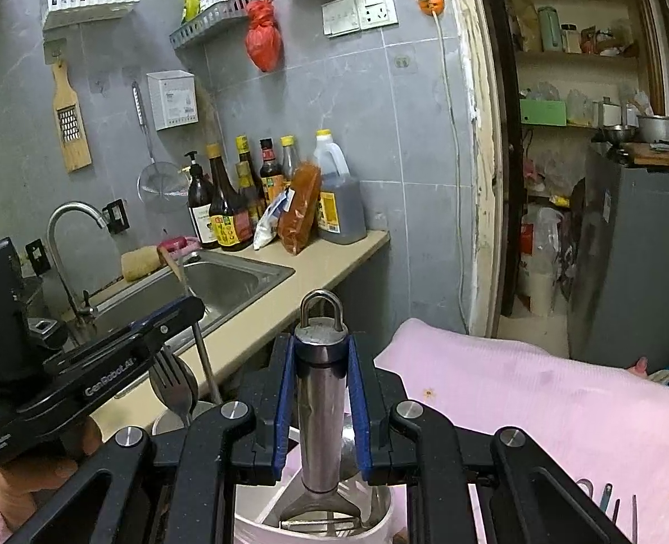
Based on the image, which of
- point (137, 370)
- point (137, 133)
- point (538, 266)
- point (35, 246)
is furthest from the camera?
point (538, 266)

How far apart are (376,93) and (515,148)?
0.915 meters

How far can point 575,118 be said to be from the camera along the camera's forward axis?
1.315 metres

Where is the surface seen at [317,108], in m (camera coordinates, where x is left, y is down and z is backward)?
(0.037, -0.383, -0.747)

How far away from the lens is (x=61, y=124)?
565mm

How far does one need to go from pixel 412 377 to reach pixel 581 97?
71.53 inches

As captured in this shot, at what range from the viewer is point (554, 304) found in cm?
150.6

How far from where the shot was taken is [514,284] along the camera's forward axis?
4.907 ft

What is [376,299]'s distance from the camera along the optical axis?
91.5 centimetres

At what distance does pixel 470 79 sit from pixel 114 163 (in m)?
0.838

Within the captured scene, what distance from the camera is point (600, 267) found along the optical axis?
89.4cm

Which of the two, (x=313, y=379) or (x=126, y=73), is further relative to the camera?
(x=126, y=73)

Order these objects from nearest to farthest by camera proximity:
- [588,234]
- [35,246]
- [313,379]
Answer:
[313,379] < [35,246] < [588,234]

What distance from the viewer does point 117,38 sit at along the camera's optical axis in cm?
61.5

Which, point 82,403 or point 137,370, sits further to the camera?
point 137,370

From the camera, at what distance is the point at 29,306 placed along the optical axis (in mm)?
399

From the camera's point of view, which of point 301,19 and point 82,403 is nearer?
point 82,403

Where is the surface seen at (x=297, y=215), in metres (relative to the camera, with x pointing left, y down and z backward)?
(0.082, -0.123, -0.748)

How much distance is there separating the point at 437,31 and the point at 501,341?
555 millimetres

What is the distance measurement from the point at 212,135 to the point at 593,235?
1.359 m

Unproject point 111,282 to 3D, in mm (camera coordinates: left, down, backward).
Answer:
(579, 34, -765)

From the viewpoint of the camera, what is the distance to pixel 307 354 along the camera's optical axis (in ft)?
0.371

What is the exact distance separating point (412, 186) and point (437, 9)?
381 mm
